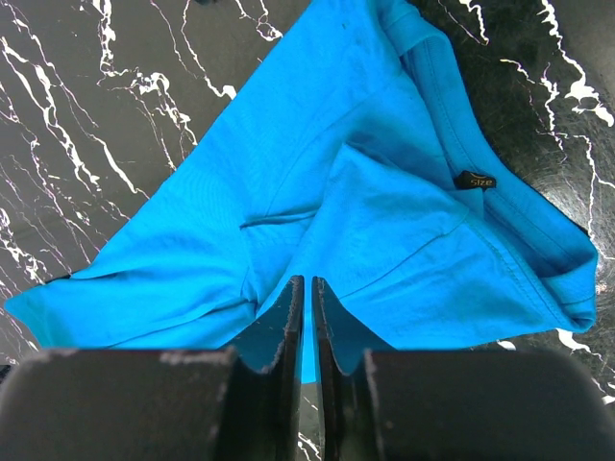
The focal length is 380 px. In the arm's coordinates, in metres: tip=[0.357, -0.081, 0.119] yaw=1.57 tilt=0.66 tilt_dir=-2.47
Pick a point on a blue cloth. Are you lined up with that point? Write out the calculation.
Blue cloth: at (321, 177)
Going straight down, the gripper lands at: (370, 220)
Offset right in the picture ≈ -0.039 m
Offset up in the picture ≈ 0.018 m
Picture right, in the arm's axes = (cos(yaw), sin(yaw)) = (cos(1.57), sin(1.57)) = (0.001, 1.000)
Picture up, in the arm's axes = (-sin(yaw), cos(yaw)) = (-1.000, 0.001)
Move = offset right * picture right + offset up * picture up = -0.039 * (0.001, 1.000) + 0.018 * (-1.000, 0.001) = (-0.018, -0.039) m
New position = tip + move = (0.357, -0.081) + (-0.018, -0.039) = (0.339, -0.120) m
Distance to move = sqrt((-0.018)^2 + (-0.039)^2) = 0.043 m
Lined up (within 0.02 m)? 0.043 >= 0.02, so no
